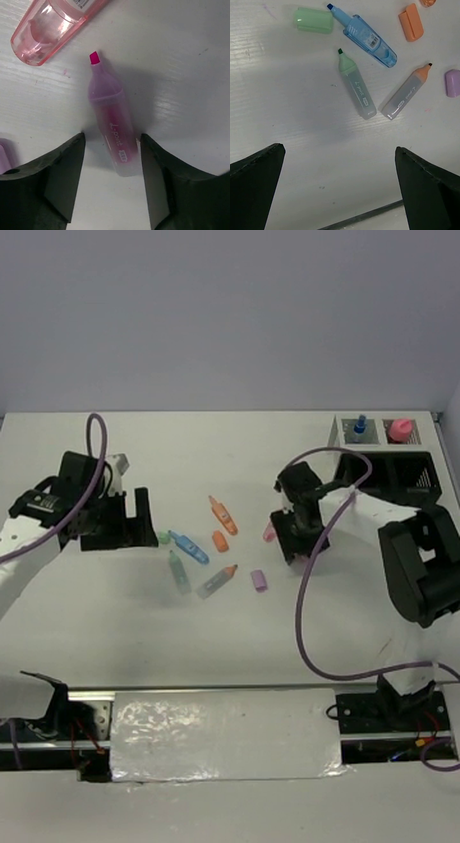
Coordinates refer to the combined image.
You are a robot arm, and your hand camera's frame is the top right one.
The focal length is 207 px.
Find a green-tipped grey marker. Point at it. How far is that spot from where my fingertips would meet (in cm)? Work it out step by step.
Where the fingertips would meet: pixel (338, 150), depth: about 14.9 cm
Green-tipped grey marker: pixel (356, 85), depth: about 27.4 cm
Forward = object depth - fingertip depth = 27.4 - 14.9 = 12.5 cm
Right of the fingertips: about 1.9 cm
Down from the fingertips: about -7.1 cm
Distance = sqrt(forward^2 + right^2 + down^2) = sqrt(12.5^2 + 1.9^2 + (-7.1)^2) = 14.5 cm
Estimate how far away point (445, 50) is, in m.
0.313
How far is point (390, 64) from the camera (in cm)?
28.2
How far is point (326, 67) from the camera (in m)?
0.264
